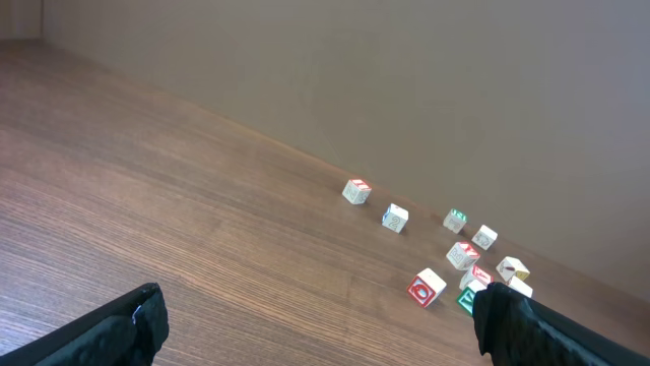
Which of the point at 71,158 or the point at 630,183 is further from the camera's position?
the point at 630,183

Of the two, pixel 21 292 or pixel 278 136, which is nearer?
pixel 21 292

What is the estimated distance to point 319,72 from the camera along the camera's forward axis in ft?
1.878

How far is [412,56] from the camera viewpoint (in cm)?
54.5

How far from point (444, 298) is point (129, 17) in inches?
26.52

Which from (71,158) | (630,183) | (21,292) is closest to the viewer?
(21,292)

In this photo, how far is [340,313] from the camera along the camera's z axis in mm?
332

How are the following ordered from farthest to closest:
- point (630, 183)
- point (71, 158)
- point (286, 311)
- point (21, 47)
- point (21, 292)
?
point (630, 183) → point (21, 47) → point (71, 158) → point (286, 311) → point (21, 292)

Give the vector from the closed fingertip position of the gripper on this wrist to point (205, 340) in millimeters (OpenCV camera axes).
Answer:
(-93, 88, 160)

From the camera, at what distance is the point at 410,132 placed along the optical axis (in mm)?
600

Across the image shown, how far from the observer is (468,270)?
0.458 m

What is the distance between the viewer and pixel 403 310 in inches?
14.71

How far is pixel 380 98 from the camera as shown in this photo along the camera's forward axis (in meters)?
0.580

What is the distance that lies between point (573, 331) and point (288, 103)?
57.7 centimetres

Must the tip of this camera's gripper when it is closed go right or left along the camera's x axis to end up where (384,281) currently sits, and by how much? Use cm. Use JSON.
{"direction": "right", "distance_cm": 7.2}

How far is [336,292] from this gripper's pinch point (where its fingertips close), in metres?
0.272

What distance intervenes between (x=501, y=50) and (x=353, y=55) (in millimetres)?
237

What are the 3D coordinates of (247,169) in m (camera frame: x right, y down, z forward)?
(-0.118, -0.022, 0.493)

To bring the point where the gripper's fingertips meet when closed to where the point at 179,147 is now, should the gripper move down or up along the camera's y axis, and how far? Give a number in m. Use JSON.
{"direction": "up", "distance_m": 0.085}

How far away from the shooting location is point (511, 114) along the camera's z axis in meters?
0.567

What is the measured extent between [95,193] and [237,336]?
20.9cm

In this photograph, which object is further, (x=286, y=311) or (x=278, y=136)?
(x=278, y=136)

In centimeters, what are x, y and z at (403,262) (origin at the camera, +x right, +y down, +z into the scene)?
(10.6, 10.8, 45.2)

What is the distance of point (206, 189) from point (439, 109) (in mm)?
408

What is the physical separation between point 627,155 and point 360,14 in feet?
1.724

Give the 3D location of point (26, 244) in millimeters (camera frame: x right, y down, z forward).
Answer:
(-239, 48, 260)

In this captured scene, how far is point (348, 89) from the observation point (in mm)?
580
